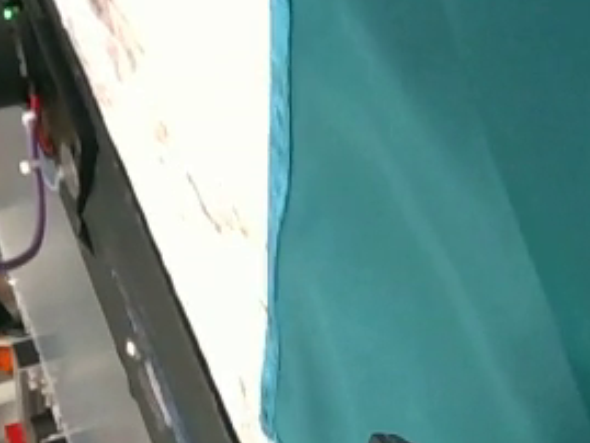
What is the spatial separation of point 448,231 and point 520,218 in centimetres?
2.1

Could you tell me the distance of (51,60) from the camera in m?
0.449

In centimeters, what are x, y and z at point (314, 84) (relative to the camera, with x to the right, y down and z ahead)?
(0.4, -3.0, 20.4)

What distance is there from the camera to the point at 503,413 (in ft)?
0.547

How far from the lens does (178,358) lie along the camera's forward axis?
1.265 ft

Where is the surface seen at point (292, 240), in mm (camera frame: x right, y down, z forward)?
(-1, 5, 233)

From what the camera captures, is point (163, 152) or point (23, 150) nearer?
point (163, 152)

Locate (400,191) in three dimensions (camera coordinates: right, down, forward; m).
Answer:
(0.021, -0.006, 0.183)

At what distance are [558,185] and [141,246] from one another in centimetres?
27.4

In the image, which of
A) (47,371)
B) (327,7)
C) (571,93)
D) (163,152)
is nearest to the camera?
(571,93)

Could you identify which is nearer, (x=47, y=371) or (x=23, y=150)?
(x=23, y=150)

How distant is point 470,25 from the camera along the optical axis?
0.503 feet

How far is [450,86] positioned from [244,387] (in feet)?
0.569

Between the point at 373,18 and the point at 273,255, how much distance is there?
0.086m

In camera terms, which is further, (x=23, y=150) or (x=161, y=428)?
(x=23, y=150)

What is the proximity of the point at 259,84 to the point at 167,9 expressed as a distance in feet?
0.228

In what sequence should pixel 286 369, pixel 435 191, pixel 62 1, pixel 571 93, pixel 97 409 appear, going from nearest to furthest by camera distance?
pixel 571 93, pixel 435 191, pixel 286 369, pixel 62 1, pixel 97 409

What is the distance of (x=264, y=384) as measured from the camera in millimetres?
270

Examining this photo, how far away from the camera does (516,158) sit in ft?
0.490

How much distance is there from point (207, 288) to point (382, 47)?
6.38 inches

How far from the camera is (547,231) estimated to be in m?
0.146

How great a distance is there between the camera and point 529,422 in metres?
0.160

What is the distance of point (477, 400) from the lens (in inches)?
6.85
